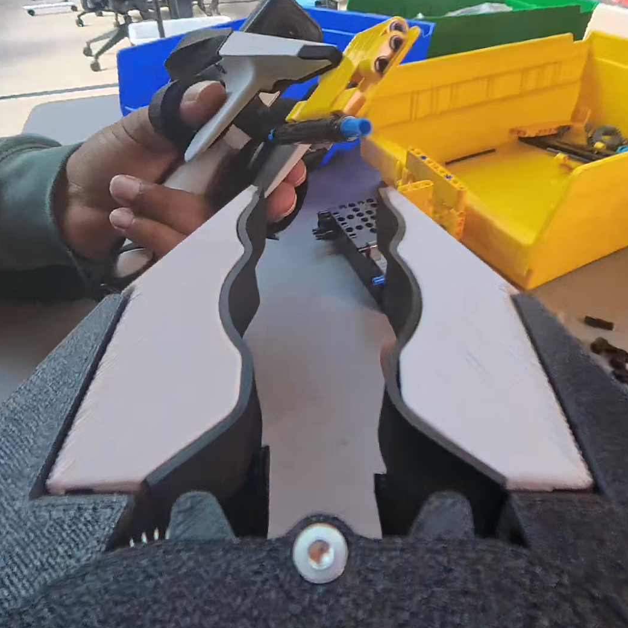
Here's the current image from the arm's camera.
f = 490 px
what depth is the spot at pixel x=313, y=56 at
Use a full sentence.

Looking through the camera, the spot at pixel x=313, y=56 is about 15.4 cm away.

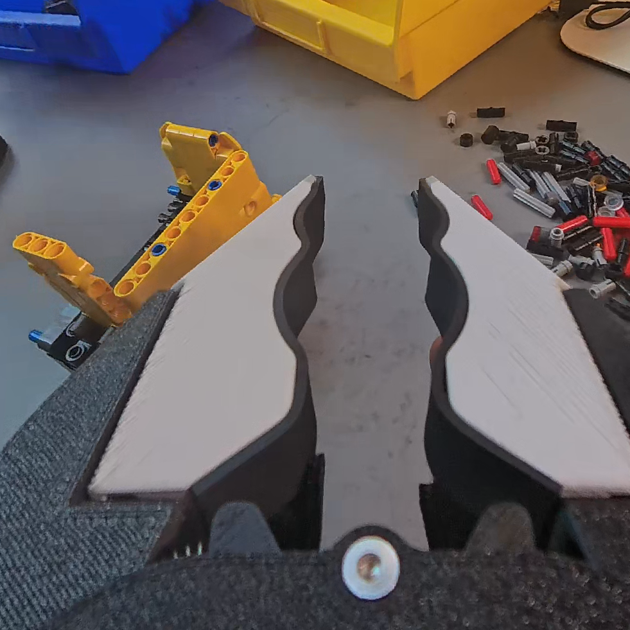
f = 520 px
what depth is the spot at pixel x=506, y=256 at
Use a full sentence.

Looking through the camera, the spot at pixel x=506, y=256 is about 9.7 cm away.

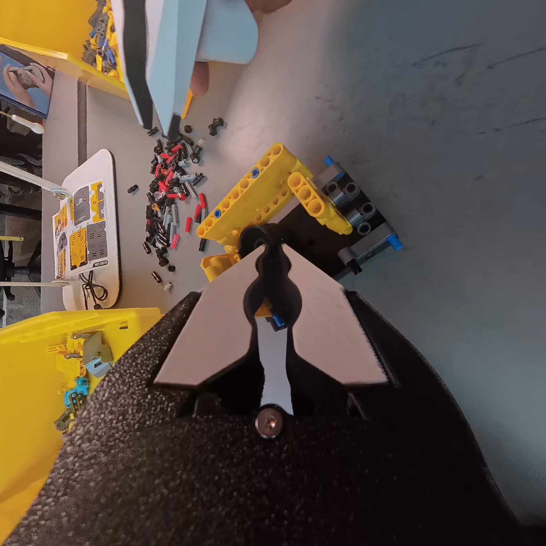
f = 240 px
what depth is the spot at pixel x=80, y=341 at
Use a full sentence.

Looking through the camera, the spot at pixel x=80, y=341 is about 34.8 cm away.

